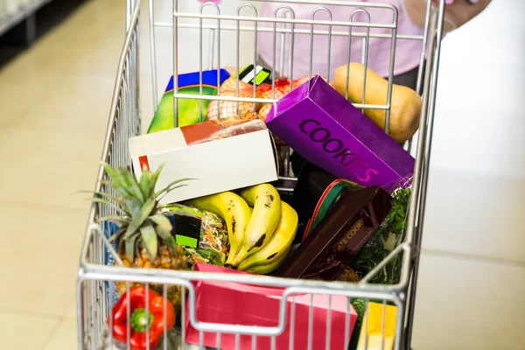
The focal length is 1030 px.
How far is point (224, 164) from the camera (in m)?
1.443
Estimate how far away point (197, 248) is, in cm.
139.6
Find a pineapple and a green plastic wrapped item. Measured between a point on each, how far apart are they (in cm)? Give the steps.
Pineapple: pixel (143, 226), depth ≈ 123.3 cm
Green plastic wrapped item: pixel (385, 242), depth ≈ 139.5 cm
Offset in the image plane ≈ 31.0 cm
Depth offset = 139.5 − 123.3 = 16.2 cm
Straight-line distance = √(offset in the image plane² + depth offset²) = √(31.0² + 16.2²) = 35.0 cm
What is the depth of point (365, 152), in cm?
144.8
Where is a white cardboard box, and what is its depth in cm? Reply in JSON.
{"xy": [205, 161], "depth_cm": 143.4}
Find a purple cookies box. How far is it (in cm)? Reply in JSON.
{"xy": [337, 136], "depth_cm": 143.4}
